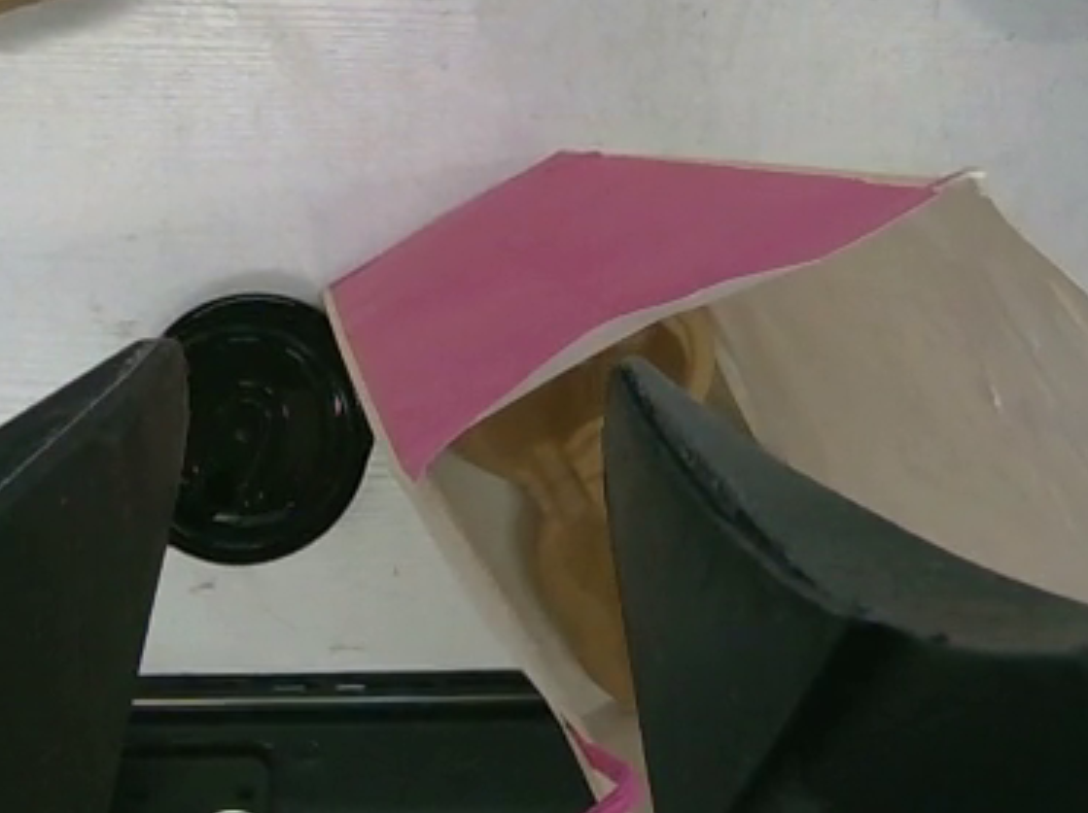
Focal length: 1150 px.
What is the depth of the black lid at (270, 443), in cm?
40.7
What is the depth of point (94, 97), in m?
0.428
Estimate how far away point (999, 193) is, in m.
0.479
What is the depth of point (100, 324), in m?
0.436
